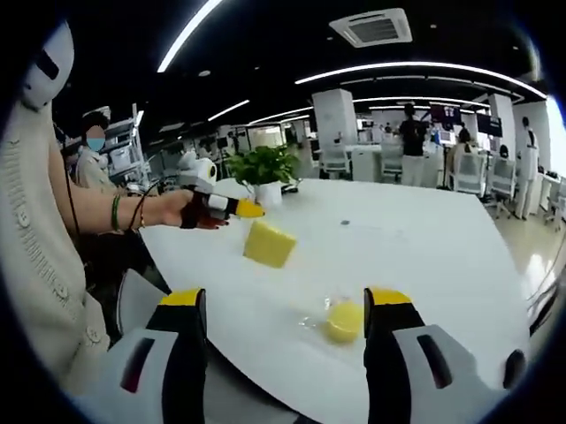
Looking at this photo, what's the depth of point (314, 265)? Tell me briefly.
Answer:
From where the picture was taken, point (314, 265) is about 503mm away.
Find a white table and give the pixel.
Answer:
(424, 256)
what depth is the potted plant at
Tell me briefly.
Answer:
In camera coordinates, the potted plant has a depth of 849mm.
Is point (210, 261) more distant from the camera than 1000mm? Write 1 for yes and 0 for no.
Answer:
0
